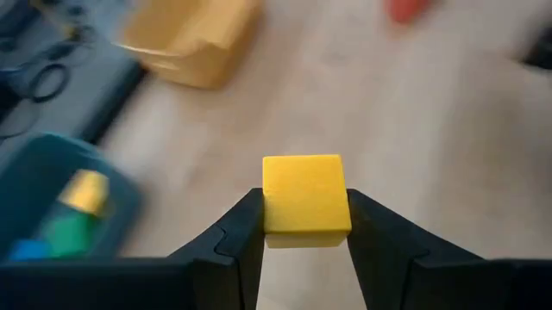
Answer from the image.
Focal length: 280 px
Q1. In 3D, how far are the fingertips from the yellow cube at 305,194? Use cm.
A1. 1.3cm

